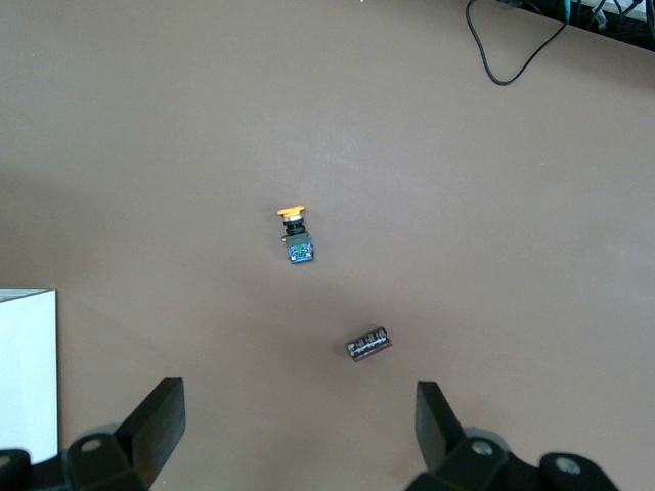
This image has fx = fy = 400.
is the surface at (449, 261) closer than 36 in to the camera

Yes.

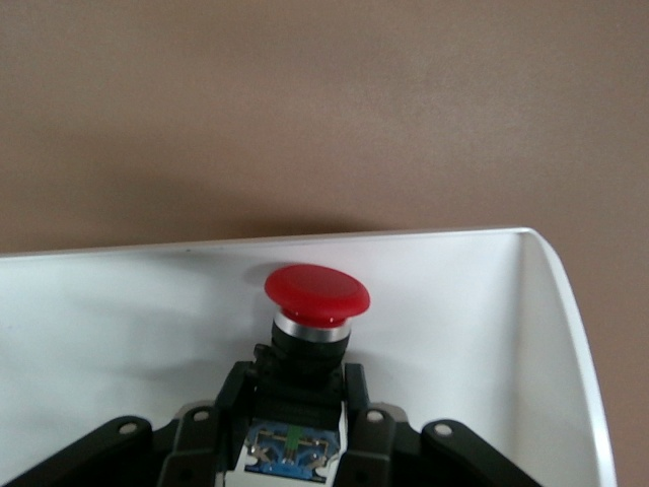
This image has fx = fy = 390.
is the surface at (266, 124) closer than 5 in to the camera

No.

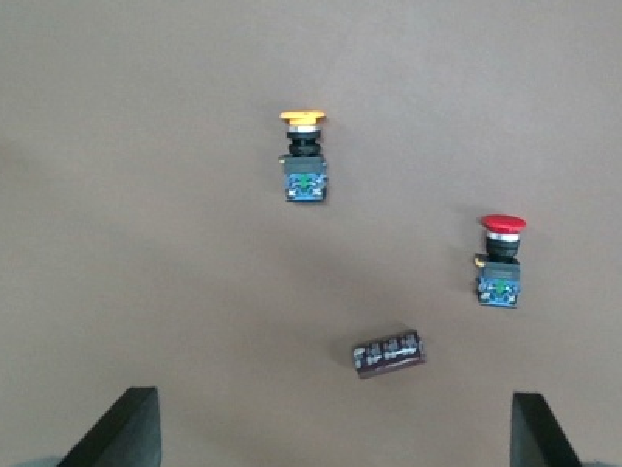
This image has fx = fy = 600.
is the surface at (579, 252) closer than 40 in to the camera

Yes.

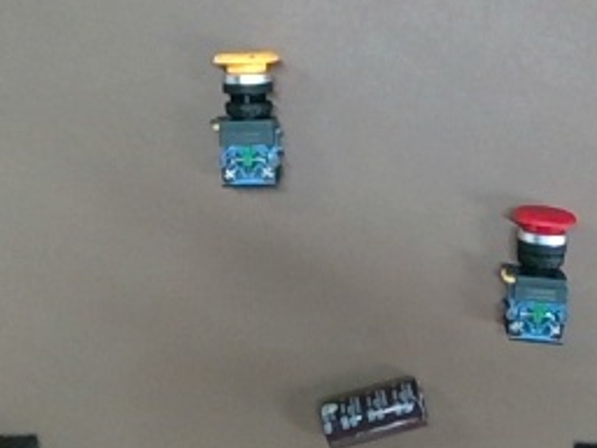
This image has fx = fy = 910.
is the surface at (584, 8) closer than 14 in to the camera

No.

